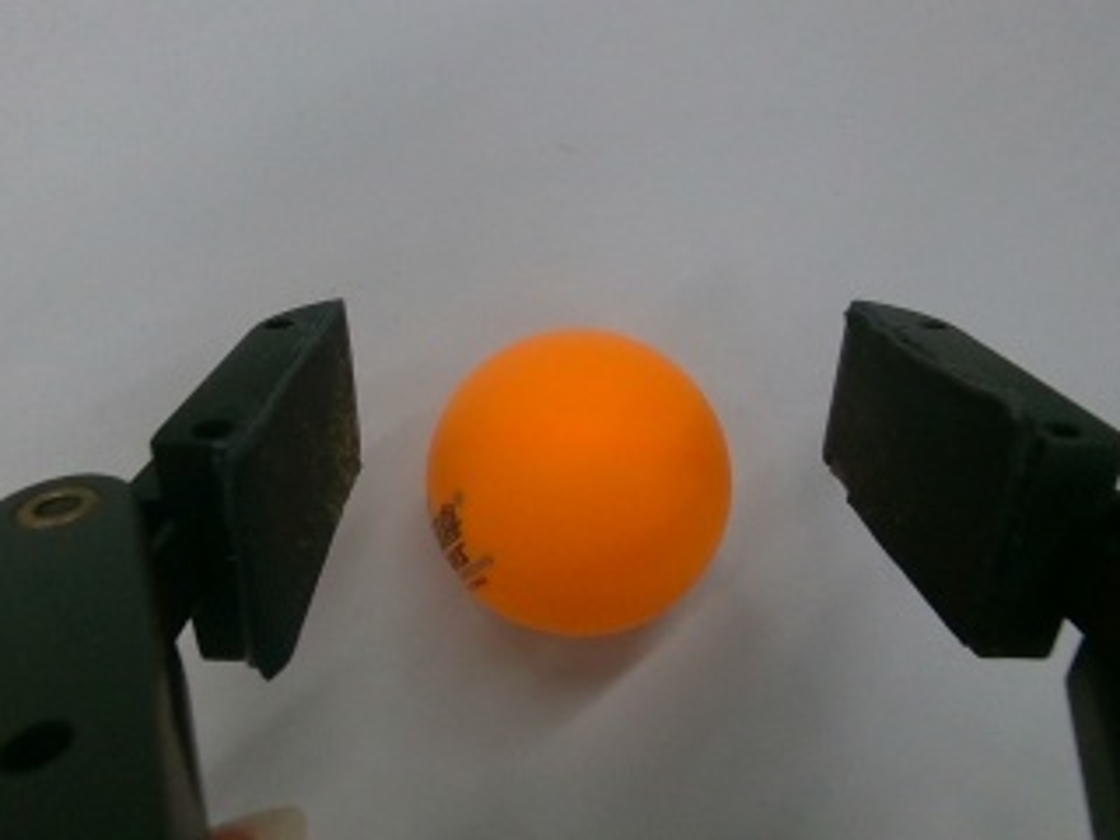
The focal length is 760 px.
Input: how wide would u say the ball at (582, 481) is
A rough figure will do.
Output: Approx. 4 cm.
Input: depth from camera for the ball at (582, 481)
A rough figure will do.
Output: Approx. 8 cm.
